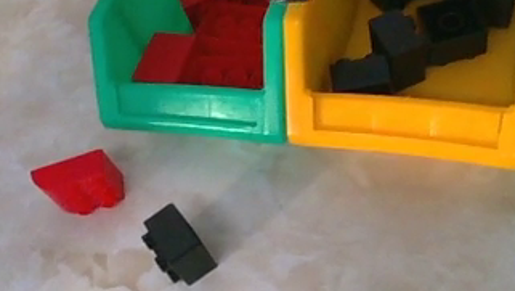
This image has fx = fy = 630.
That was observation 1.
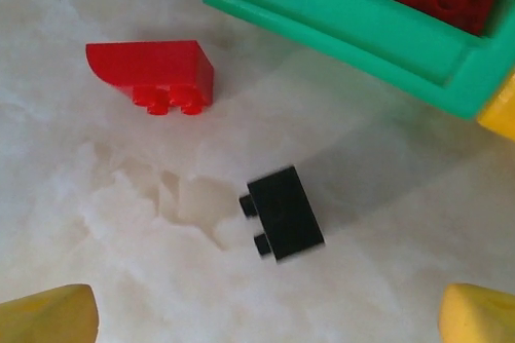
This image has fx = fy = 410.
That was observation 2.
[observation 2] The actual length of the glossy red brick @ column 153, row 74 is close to 2 inches.
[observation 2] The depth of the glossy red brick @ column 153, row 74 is 6 inches.
